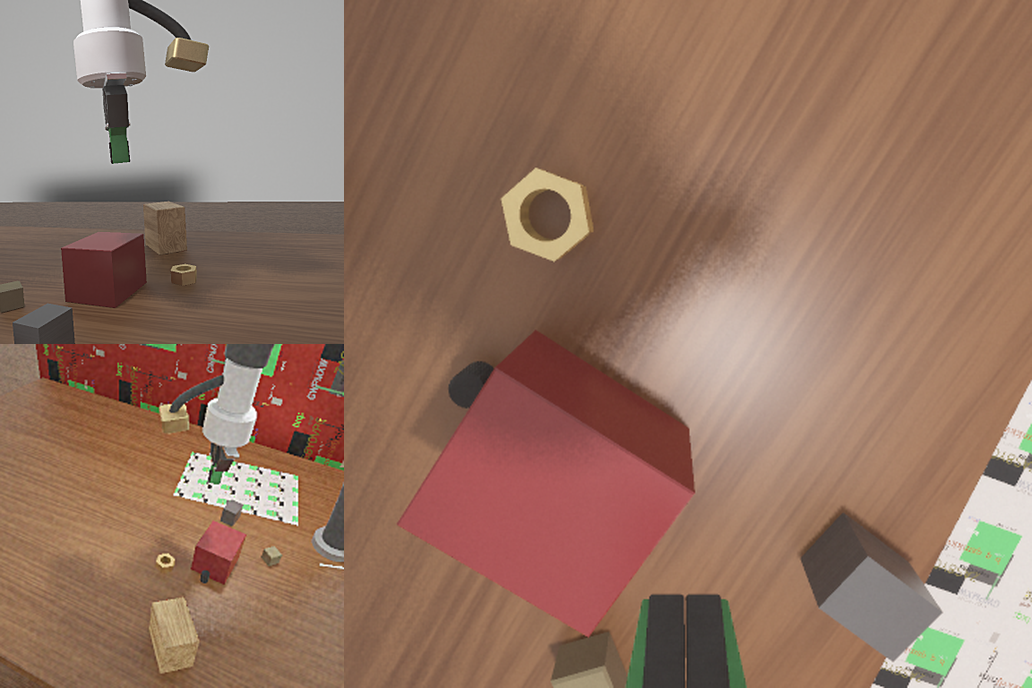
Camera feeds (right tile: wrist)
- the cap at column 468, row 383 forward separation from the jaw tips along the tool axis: 14.5 centimetres
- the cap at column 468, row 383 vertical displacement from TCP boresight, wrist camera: Up by 0.4 centimetres
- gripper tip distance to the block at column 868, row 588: 16.8 centimetres
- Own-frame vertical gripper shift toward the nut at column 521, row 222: Up
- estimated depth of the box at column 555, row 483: 22.0 centimetres
